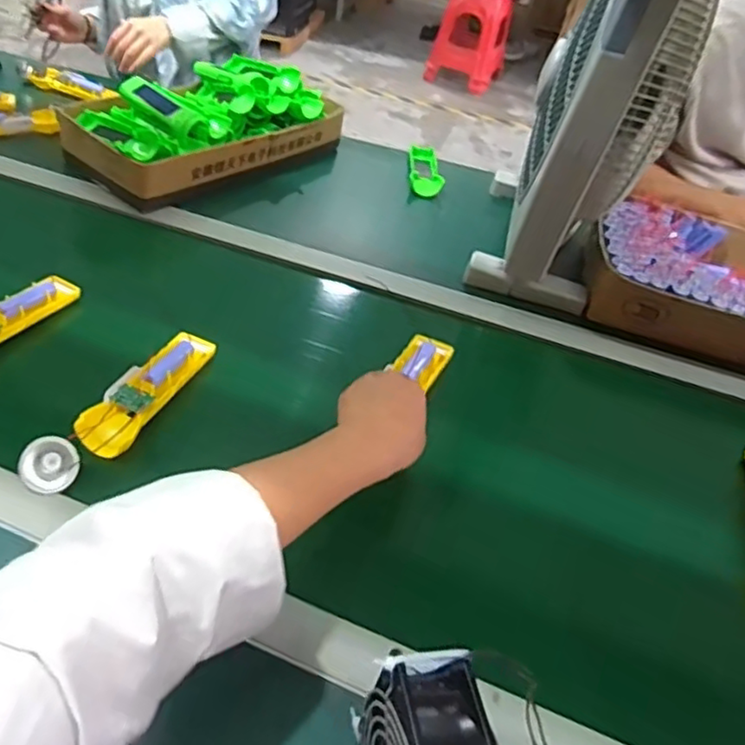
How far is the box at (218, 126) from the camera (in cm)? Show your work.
Edges: (78, 166), (316, 91)
True size ≈ 38.9 cm
Size in the image = sqrt((316 - 78)^2 + (166 - 91)^2) = 250 px
Focal length ≈ 640 px
Distance = focal length * true size / size in the image = 640 * 38.9 / 250 = 99.6 cm
